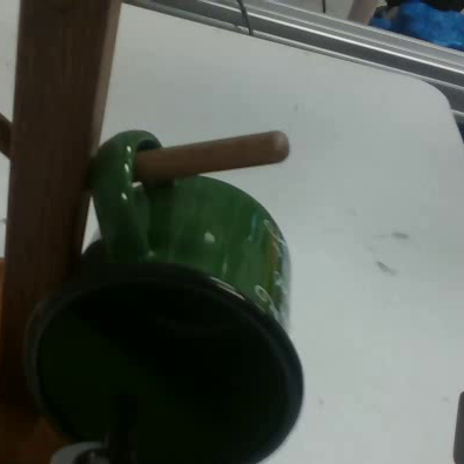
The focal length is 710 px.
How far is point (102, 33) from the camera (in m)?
0.182
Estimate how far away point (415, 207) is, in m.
0.512
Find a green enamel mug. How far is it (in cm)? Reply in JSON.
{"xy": [168, 323], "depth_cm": 27.6}
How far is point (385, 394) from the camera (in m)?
0.383
